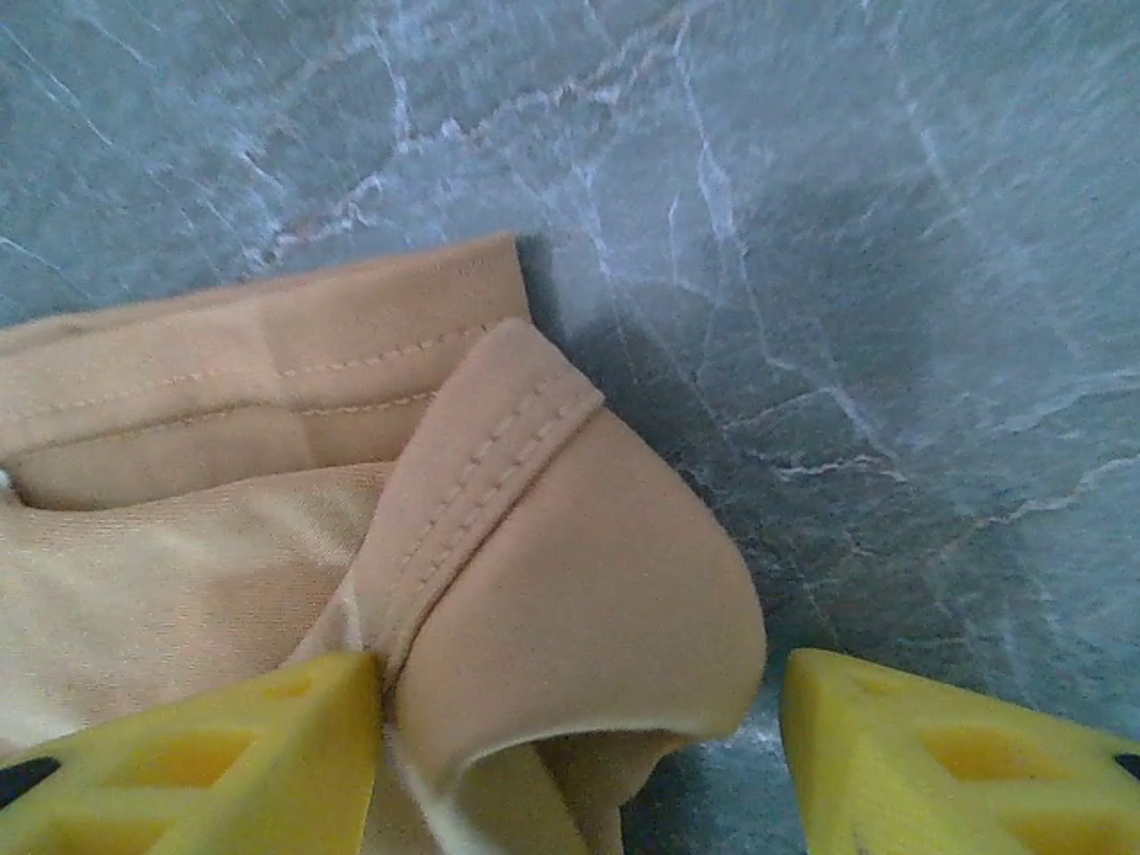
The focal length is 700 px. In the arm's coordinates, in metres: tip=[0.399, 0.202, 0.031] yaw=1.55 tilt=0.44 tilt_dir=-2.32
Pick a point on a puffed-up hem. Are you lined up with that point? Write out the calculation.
Puffed-up hem: at (537, 586)
Going straight down, the gripper lands at: (580, 683)
Gap right in the picture ≈ -0.001 m
Gap up in the picture ≈ 0.018 m
Picture right, in the arm's axes = (cos(yaw), sin(yaw)) = (cos(1.55), sin(1.55)) = (0.021, 1.000)
Picture up, in the arm's axes = (-sin(yaw), cos(yaw)) = (-1.000, 0.021)
Move = gap right * picture right + gap up * picture up = -0.001 * (0.021, 1.000) + 0.018 * (-1.000, 0.021) = (-0.018, -0.001) m
Target = tip + move = (0.399, 0.202) + (-0.018, -0.001) = (0.381, 0.201) m
Length of the move = sqrt((-0.018)^2 + (-0.001)^2) = 0.018 m
Lined up (within 0.02 m)? 0.018 < 0.02, so yes
